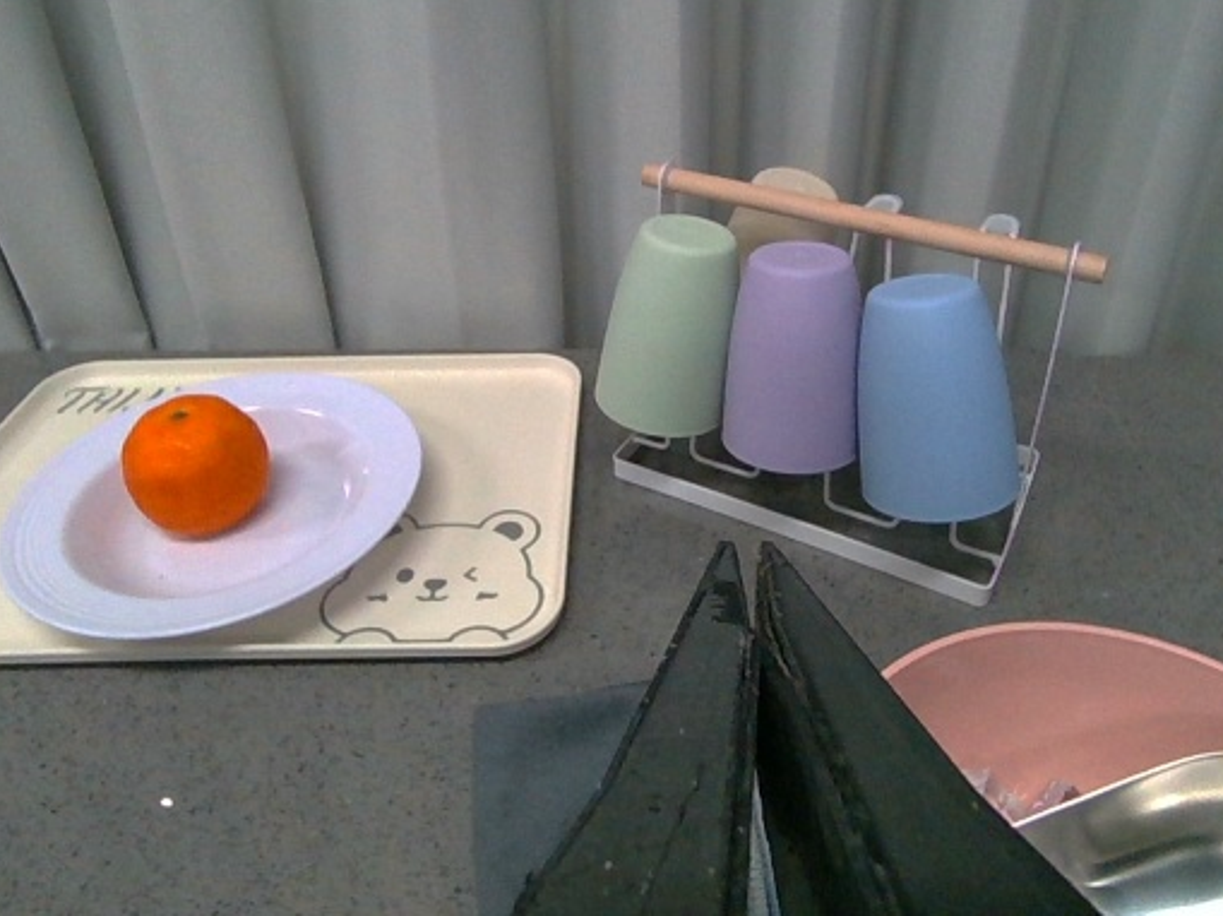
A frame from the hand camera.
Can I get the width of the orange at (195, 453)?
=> 78 millimetres
